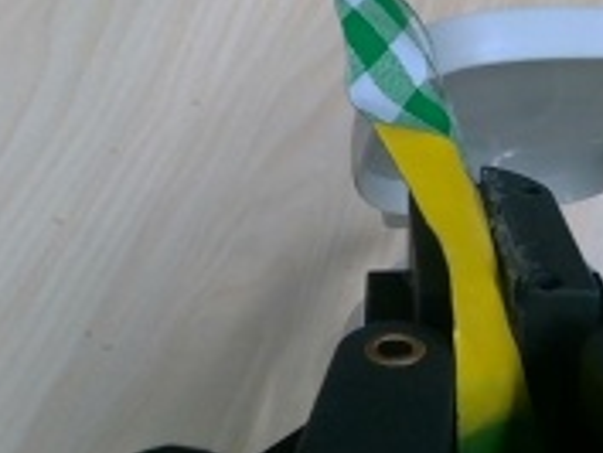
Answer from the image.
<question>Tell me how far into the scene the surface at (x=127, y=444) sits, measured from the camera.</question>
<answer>The surface at (x=127, y=444) sits 27.7cm from the camera.</answer>
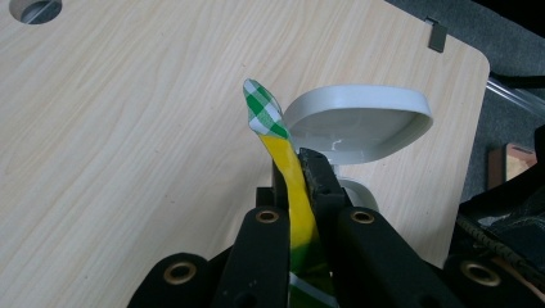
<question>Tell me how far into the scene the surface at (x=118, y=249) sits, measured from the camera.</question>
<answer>The surface at (x=118, y=249) sits 24.5cm from the camera.</answer>
